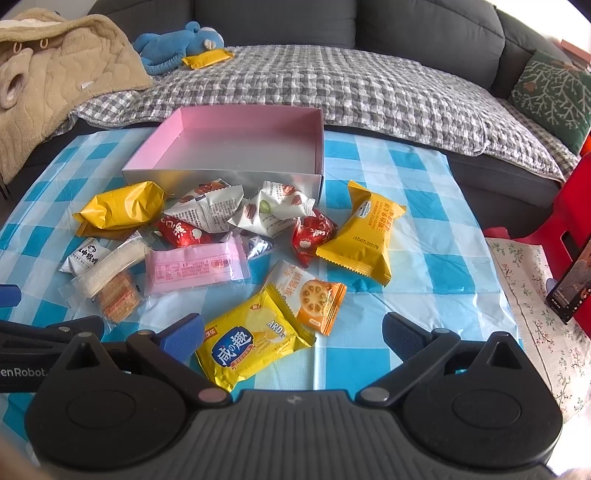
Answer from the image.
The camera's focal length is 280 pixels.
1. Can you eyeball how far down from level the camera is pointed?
49°
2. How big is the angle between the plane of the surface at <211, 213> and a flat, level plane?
68°
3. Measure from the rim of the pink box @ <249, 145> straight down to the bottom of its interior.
4.4 centimetres
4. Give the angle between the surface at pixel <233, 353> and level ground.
4°
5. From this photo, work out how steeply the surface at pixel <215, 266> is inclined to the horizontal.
37°
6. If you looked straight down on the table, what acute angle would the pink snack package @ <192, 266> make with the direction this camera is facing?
68°
